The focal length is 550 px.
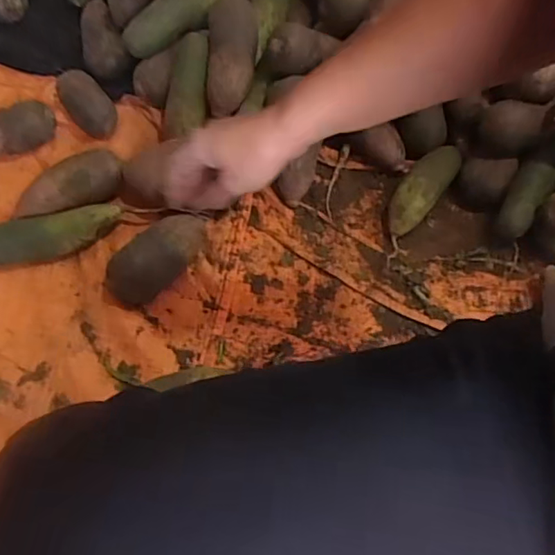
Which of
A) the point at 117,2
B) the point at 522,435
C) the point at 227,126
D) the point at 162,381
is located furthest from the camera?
the point at 117,2

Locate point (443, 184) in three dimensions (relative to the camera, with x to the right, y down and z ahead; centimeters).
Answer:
(22.2, -12.4, 73.9)

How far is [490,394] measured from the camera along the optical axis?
284 millimetres

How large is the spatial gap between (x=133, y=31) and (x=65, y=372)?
18.25 inches

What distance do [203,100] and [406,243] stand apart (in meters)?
0.343

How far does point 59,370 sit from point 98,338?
58 mm

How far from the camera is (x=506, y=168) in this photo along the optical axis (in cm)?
73.8

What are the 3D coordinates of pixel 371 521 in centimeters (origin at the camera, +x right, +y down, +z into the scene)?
(3.8, 9.9, 22.4)

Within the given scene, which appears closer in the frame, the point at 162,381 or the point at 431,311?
the point at 162,381

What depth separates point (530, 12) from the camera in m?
0.305

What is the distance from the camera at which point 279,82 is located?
0.748 meters

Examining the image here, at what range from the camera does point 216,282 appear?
0.718 m

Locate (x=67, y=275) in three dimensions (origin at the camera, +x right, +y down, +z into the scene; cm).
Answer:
(-27.2, -0.2, 71.5)

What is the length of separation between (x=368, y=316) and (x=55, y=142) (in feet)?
1.680

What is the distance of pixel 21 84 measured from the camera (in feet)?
2.766

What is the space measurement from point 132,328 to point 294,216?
265 millimetres

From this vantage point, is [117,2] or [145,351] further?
[117,2]

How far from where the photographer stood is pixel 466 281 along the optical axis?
2.392 feet

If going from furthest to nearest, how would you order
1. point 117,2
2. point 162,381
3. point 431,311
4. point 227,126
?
point 117,2 → point 431,311 → point 162,381 → point 227,126

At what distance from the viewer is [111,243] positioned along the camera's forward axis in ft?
2.421

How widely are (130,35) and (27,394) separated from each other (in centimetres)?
49.1

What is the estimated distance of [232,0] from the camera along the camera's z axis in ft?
2.405

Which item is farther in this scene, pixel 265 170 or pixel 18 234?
pixel 18 234
